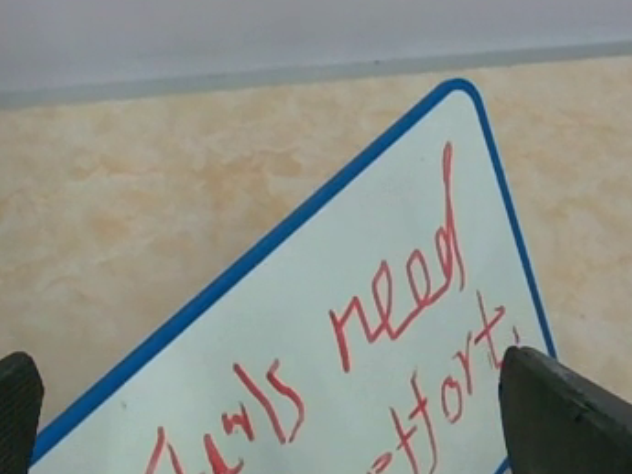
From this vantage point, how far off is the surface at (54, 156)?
21.6 inches
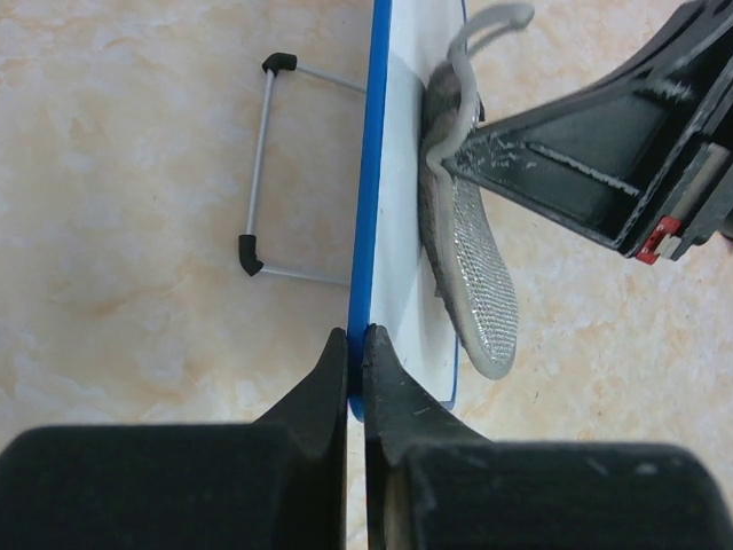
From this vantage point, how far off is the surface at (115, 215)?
11.0 inches
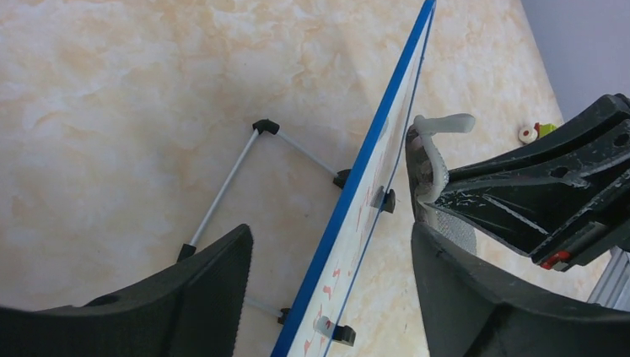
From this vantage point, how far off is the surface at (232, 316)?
4.7 inches
